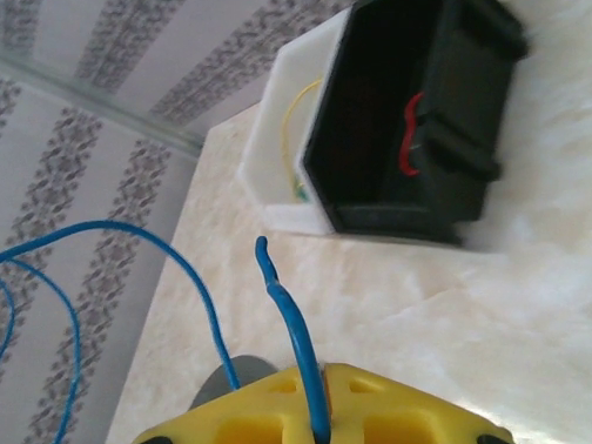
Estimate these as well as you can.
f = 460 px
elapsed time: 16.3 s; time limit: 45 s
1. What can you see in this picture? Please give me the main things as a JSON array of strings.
["black bin", "white bin", "blue cable", "red cable", "yellow cable", "yellow gripper", "grey disc", "marbled surface", "patterned wall"]
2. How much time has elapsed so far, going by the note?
16.3 s elapsed
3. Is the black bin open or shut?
The black bin is open.
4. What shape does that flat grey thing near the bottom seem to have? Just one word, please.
Round
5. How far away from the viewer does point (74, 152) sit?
82.7 centimeters
